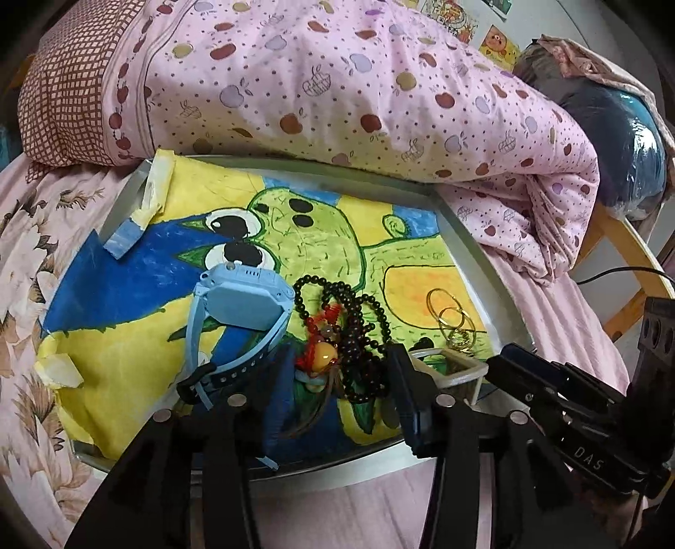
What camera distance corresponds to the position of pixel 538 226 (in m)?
0.323

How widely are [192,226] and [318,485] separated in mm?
208

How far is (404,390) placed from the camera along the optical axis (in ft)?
0.274

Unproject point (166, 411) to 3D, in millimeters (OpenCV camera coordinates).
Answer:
(-58, 42, 65)

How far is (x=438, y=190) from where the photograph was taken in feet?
1.046

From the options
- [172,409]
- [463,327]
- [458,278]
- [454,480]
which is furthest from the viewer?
[458,278]

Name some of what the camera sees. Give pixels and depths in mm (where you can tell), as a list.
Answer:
- light blue watch (242,304): 131 mm
- metal tray (476,257): 264 mm
- dark bead strand (359,333)
- rolled pink apple-print quilt (337,85): 155 mm
- amber bead (322,352): 140 mm

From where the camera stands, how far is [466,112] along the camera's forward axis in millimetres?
173

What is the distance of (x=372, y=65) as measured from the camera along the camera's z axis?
151mm

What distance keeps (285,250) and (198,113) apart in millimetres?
139

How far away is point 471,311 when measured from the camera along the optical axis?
0.238 meters

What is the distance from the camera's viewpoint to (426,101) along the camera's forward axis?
169 millimetres

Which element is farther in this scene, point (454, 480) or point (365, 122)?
point (365, 122)

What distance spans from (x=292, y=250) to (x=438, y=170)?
16.5cm

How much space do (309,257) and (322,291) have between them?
34 millimetres

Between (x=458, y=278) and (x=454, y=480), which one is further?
(x=458, y=278)

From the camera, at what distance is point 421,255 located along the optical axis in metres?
0.265

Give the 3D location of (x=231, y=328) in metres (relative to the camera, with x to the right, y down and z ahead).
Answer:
(-0.067, 0.027, 0.150)
